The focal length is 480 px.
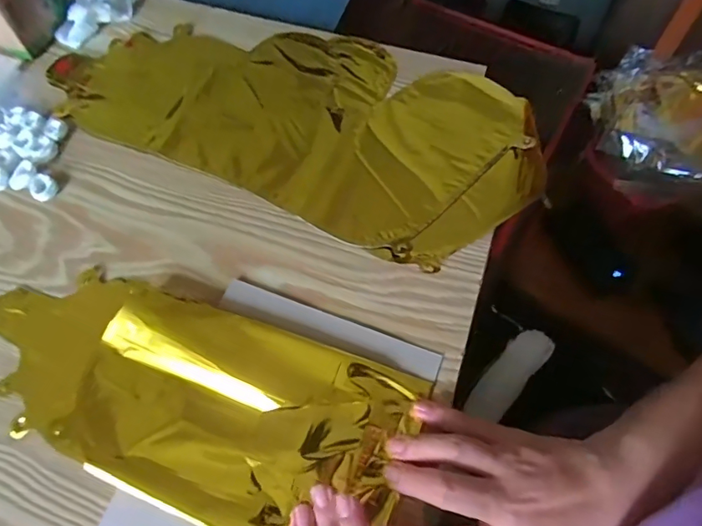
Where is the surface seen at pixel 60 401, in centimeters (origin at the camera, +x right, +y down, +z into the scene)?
(-19.3, 9.2, 30.6)

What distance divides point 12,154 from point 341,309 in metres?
0.32

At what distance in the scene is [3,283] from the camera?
361mm

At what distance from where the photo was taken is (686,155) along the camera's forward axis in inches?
29.11

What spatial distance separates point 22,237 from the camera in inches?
15.07

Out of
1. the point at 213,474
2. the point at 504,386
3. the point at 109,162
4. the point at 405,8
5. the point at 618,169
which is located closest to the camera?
the point at 213,474

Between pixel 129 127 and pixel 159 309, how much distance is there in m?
0.20

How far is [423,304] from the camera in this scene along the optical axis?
1.181 feet

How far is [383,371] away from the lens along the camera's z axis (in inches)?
12.97

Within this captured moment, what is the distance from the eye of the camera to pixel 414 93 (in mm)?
460

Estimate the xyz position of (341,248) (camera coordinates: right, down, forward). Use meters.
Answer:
(-0.008, -0.011, 0.381)

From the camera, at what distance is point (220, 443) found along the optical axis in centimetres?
30.2

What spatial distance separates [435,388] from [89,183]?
335 millimetres

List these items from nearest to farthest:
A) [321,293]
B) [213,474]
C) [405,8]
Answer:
[213,474], [321,293], [405,8]

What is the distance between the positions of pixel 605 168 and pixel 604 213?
0.07 m

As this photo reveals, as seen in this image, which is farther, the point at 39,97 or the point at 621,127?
the point at 621,127

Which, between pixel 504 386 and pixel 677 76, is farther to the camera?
pixel 677 76

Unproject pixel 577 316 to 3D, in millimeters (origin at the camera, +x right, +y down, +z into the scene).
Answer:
(361, 88, 782)

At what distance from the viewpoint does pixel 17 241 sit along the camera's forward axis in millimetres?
381

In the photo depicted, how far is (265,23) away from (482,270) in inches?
13.58

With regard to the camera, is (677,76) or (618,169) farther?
(677,76)

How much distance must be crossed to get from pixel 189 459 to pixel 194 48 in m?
0.39

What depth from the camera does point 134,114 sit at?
442 millimetres
